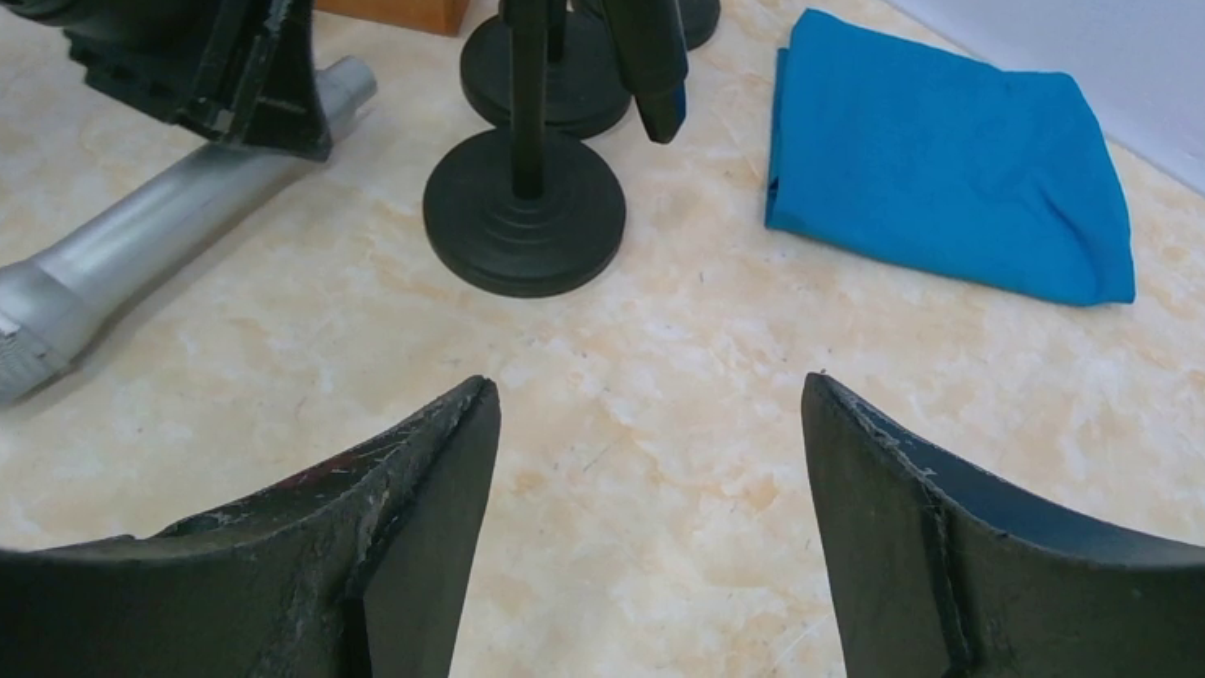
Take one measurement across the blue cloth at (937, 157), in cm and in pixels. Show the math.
Real size ≈ 23.9 cm
Opposite edges: (773, 116), (1125, 205)
Apparent size = √((1125 - 773)² + (205 - 116)²) = 363 px
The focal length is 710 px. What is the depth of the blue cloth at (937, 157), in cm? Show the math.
Depth = focal length × real size / apparent size = 710 × 23.9 / 363 = 46.7 cm
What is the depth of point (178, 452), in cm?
30.2
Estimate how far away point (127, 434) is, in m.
0.302
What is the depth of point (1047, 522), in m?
0.076
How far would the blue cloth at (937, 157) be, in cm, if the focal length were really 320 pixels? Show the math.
Depth = focal length × real size / apparent size = 320 × 23.9 / 363 = 21.1 cm
